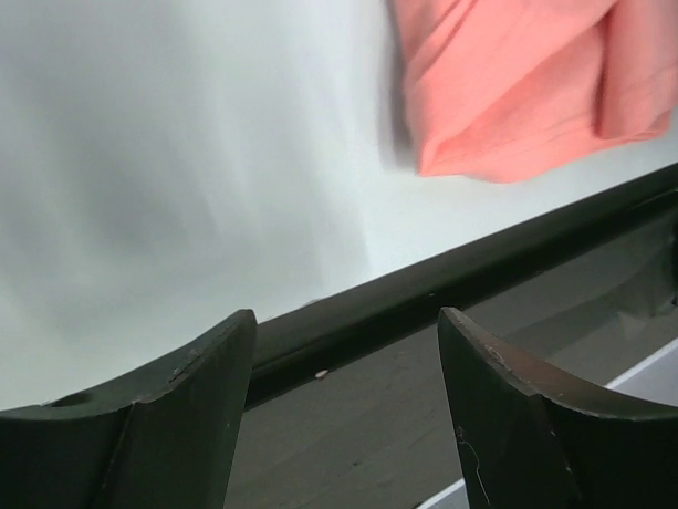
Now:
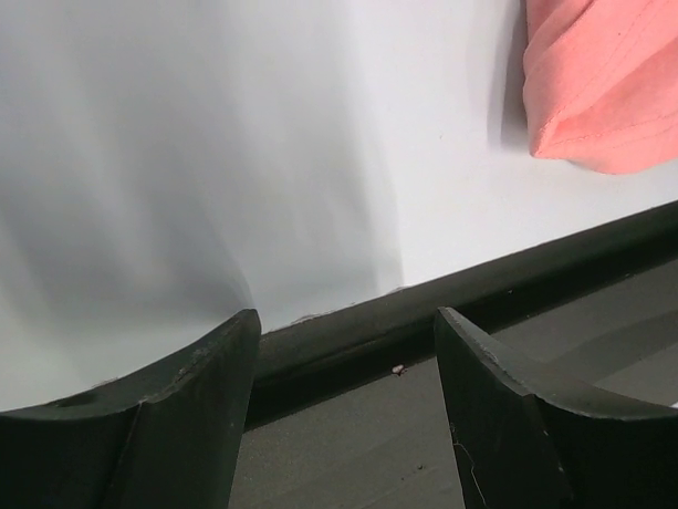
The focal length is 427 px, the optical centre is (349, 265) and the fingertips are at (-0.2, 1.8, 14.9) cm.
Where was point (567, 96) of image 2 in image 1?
[440, 123]
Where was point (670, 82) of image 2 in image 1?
[547, 98]
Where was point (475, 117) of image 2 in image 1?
[367, 145]
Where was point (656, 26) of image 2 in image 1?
[516, 56]
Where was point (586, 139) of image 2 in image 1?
[467, 157]
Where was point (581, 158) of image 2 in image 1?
[467, 173]
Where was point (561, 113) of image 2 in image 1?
[436, 137]
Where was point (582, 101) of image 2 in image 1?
[455, 125]
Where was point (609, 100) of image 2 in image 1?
[488, 120]
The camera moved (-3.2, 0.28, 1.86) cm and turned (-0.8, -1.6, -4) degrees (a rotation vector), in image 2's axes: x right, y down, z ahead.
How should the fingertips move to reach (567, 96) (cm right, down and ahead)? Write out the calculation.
In image 1: (440, 123)
Lens distortion: small
Corrected for the turn = (440, 123) rotated by (0.8, 1.6, 4) degrees = (463, 123)
Disparity in x = 463 − 567 = -104 px
Pixels from centre = 463 − 349 = 114 px
Depth = (focal length × move right − pixels from centre × move ahead) ÷ disparity = (427 × (-3.2) − 114 × 1.86) ÷ (-104) = (-1366.4 − 212.04) ÷ (-104) = -1578.44 ÷ (-104) = 15.2 cm
Right of the camera = (x − centre x) × depth ÷ focal length = (567 − 349) × 15.2 ÷ 427 = 7.8 cm
Down from the camera = (y − centre y) × depth ÷ focal length = (96 − 265) × 15.2 ÷ 427 = -6.0 cm
From the fingertips = (right, down, depth) − fingertips = (7.8, -6.0, 15.2) − (-0.2, 1.8, 14.9) = (8.0, -7.8, 0.3) cm
Would closing now pinch that exact spot? no
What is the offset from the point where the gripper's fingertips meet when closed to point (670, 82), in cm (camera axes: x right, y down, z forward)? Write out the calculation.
In image 1: (547, 98)
Lens distortion: small
Corrected for the turn = (547, 98) rotated by (0.8, 1.6, 4) degrees = (574, 104)
Disparity in x = 574 − 670 = -96 px
Pixels from centre = 574 − 349 = 225 px
Depth = (focal length × move right − pixels from centre × move ahead) ÷ disparity = (427 × (-3.2) − 225 × 1.86) ÷ (-96) = (-1366.4 − 418.5) ÷ (-96) = -1784.9 ÷ (-96) = 18.6 cm
Right of the camera ≈ 14.1 cm
Down from the camera ≈ -8.1 cm
From the fingertips = (right, down, depth) − fingertips = (14.1, -8.1, 18.6) − (-0.2, 1.8, 14.9) = (14.3, -9.9, 3.7) cm
Would closing now pinch that exact spot? no
